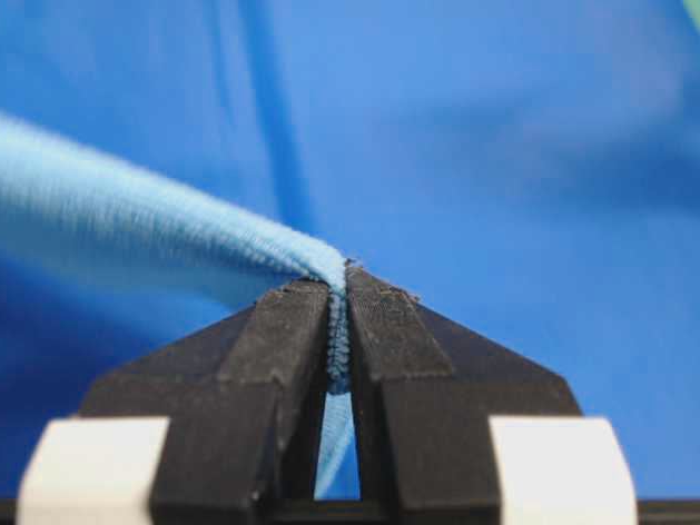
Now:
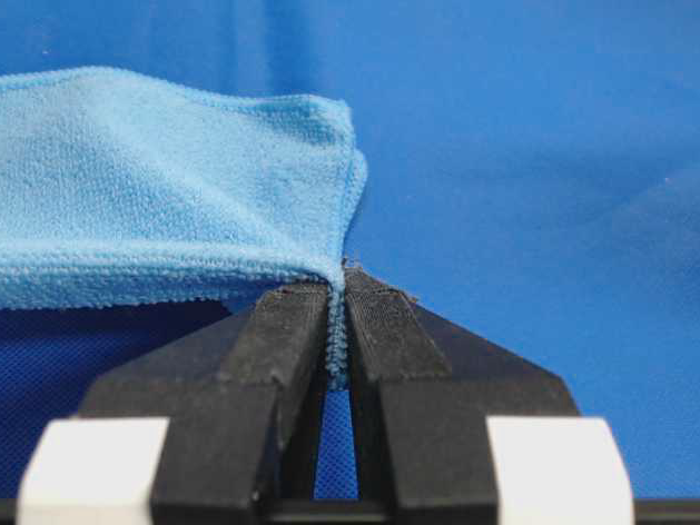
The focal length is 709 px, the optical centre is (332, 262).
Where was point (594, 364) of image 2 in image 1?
[474, 267]
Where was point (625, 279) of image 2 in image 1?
[497, 210]
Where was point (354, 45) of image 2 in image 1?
[311, 59]
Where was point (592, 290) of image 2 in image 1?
[475, 220]
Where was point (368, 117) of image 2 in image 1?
[324, 113]
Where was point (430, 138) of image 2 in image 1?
[366, 124]
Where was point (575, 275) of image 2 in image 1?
[464, 210]
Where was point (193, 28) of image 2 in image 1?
[198, 58]
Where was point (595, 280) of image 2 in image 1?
[477, 213]
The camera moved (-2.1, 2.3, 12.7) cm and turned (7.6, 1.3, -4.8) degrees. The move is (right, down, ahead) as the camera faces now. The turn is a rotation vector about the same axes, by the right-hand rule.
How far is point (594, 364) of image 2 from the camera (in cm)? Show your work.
In image 1: (474, 267)
Lens distortion: small
Corrected for the turn = (474, 267) rotated by (-7.6, -1.3, 4.8) degrees = (454, 373)
Disparity in x = 454 - 594 = -140 px
Pixels from centre = 454 - 332 = 122 px
Depth = (focal length * move right - pixels from centre * move ahead) / disparity = (709 * (-2.1) - 122 * 12.7) / (-140) = (-1488.9 - 1549.4) / (-140) = -3038.3 / (-140) = 21.7 cm
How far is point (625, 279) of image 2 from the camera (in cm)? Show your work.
In image 1: (497, 210)
Lens distortion: small
Corrected for the turn = (497, 210) rotated by (-7.6, -1.3, 4.8) degrees = (480, 317)
Disparity in x = 480 - 625 = -145 px
Pixels from centre = 480 - 332 = 148 px
Depth = (focal length * move right - pixels from centre * move ahead) / disparity = (709 * (-2.1) - 148 * 12.7) / (-145) = (-1488.9 - 1879.6) / (-145) = -3368.5 / (-145) = 23.2 cm
